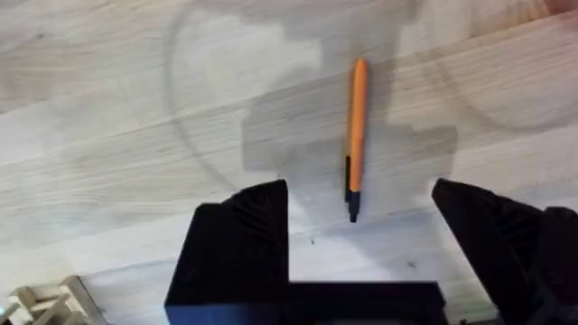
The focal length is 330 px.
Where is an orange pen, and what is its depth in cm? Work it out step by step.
Location: (354, 159)
Opposite edges: (351, 221), (360, 59)
Size in pixels = sqrt((360 - 351)**2 + (221 - 59)**2) = 162 px
Physical size ~ 14.6 cm
Depth = focal length * physical size / size in pixels = 330 * 14.6 / 162 = 29.7 cm
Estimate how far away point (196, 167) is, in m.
0.309
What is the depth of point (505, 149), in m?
0.284
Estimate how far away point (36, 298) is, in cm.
38.2
